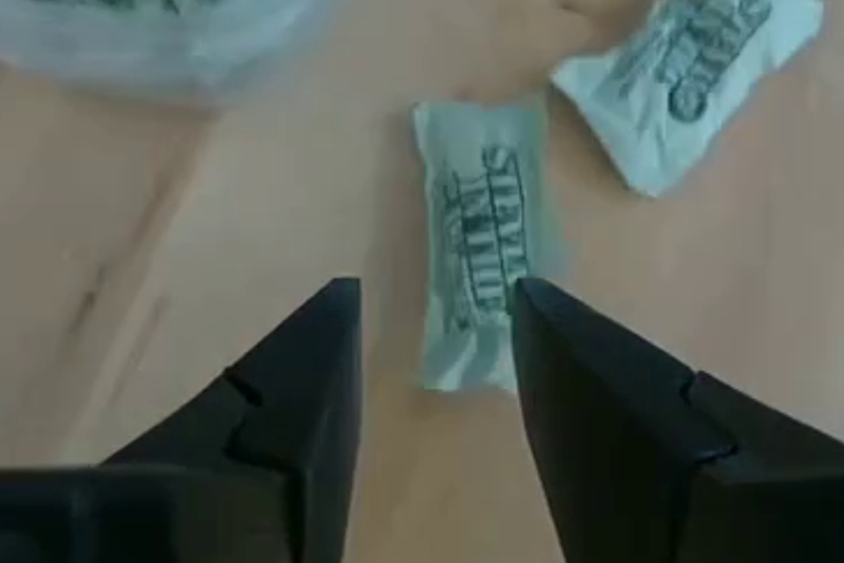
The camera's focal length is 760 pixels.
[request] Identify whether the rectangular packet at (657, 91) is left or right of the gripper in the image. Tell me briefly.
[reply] Looks like right.
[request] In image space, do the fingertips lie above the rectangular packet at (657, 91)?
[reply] No.
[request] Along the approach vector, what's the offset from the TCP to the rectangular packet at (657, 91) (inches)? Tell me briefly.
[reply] 2.0in forward.
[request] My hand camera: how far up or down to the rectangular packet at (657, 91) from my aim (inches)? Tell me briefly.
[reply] 0.9in up relative to the gripper axis.
